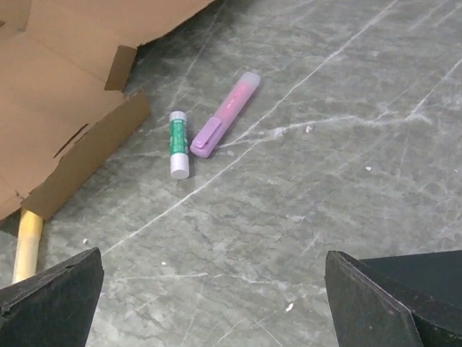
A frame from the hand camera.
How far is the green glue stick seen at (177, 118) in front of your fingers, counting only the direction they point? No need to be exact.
28 centimeters.
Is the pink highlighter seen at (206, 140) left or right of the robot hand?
Left, that's it.
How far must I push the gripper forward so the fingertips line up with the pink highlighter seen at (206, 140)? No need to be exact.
Something like 24 centimeters.
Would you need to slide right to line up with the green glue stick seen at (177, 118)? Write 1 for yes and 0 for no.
0
